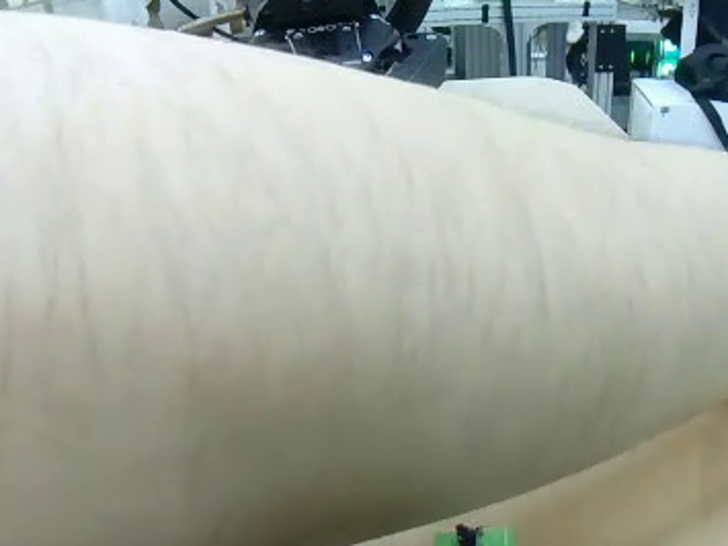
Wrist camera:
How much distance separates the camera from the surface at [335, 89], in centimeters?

11.2 cm

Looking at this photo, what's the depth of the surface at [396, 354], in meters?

0.103 m

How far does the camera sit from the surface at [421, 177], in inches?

4.3 in

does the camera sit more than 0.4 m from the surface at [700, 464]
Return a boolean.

false

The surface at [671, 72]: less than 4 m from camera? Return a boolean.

true

